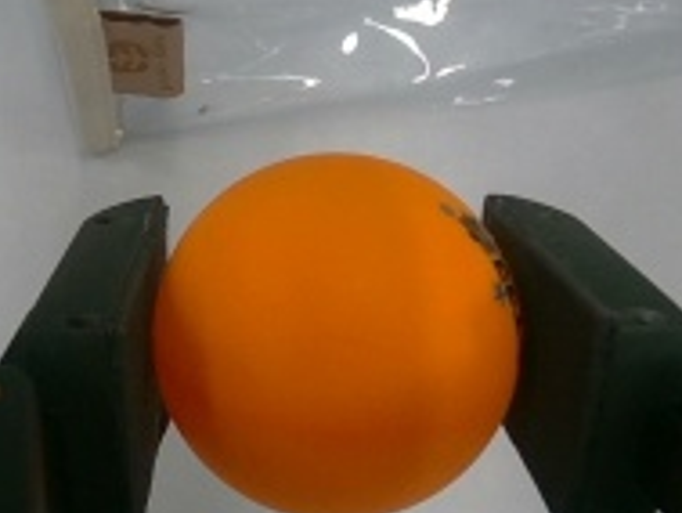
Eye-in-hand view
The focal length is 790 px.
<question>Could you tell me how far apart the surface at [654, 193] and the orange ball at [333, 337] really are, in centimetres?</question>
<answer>17</answer>
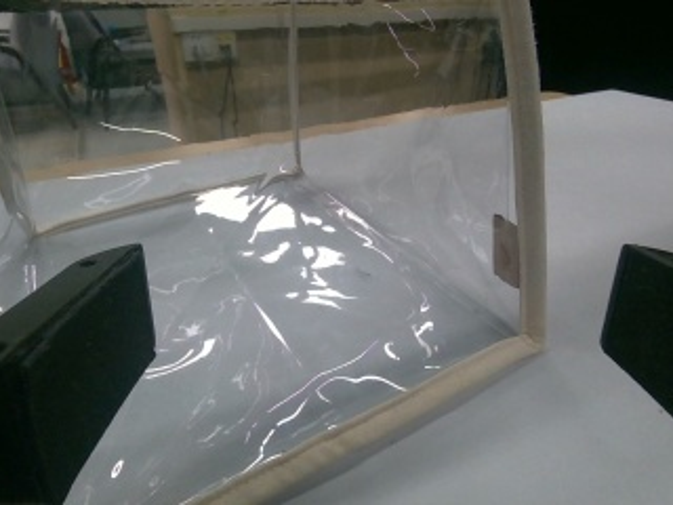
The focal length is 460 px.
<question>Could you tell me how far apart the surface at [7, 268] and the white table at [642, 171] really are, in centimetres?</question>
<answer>50</answer>
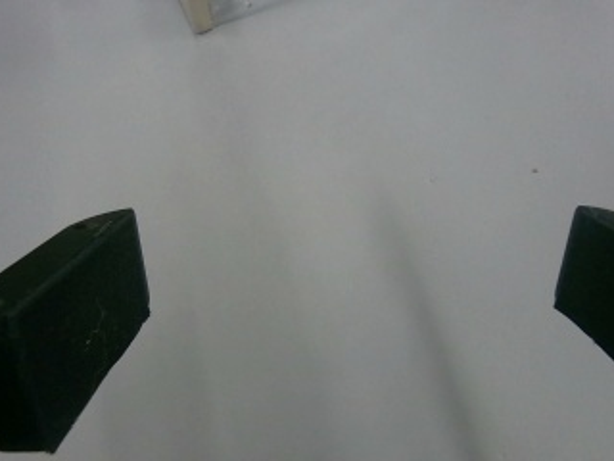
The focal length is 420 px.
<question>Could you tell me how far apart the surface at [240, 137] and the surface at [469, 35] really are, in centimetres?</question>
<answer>13</answer>
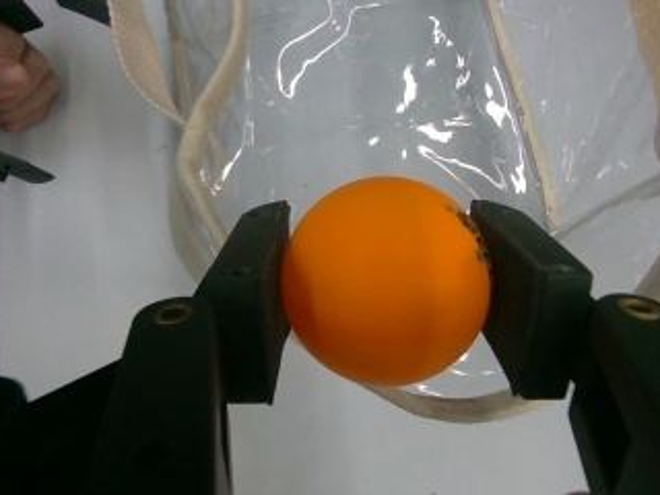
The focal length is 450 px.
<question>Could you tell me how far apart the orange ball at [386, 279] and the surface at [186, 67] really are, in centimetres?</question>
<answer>31</answer>
